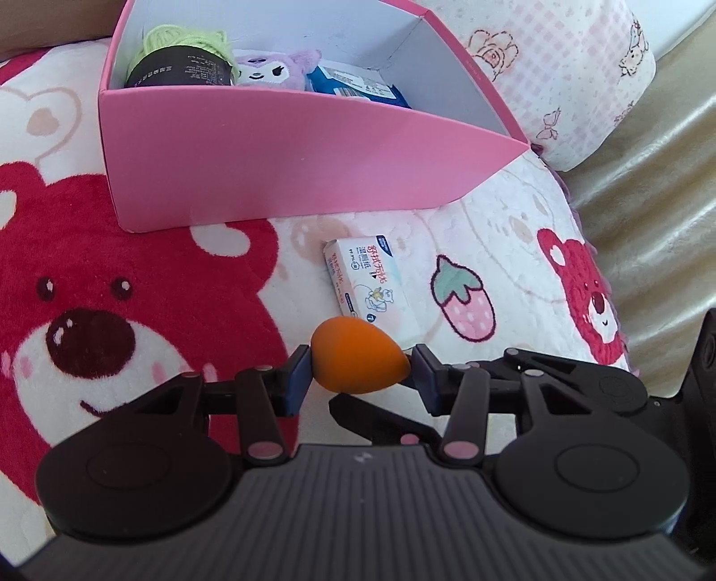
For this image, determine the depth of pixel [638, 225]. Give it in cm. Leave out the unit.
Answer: 62.0
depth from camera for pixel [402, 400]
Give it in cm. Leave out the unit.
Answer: 21.2
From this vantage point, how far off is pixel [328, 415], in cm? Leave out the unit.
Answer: 18.4
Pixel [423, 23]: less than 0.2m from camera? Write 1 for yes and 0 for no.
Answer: 0
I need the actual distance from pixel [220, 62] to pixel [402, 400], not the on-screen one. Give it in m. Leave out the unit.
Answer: 0.245
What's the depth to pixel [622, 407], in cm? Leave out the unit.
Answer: 10.9
